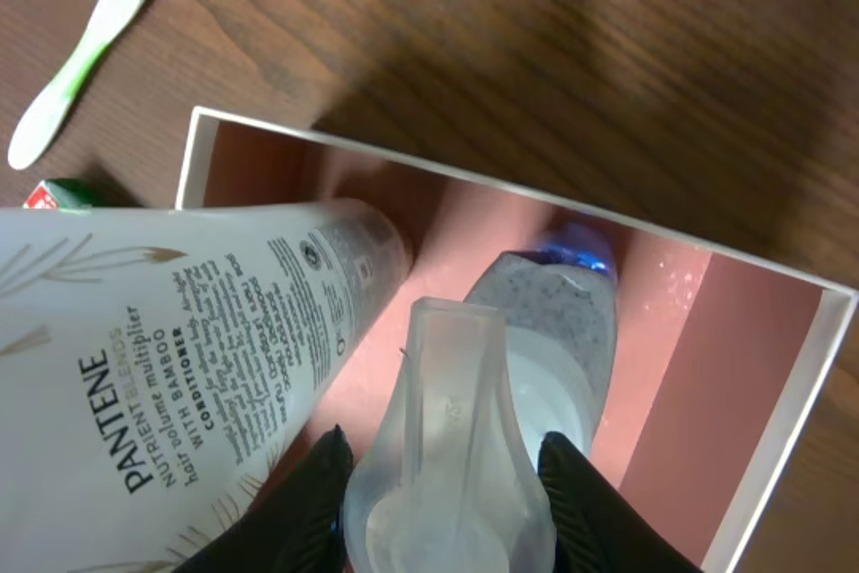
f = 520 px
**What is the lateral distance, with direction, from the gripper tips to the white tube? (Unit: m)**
left by 0.047

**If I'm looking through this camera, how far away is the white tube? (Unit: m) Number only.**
0.084

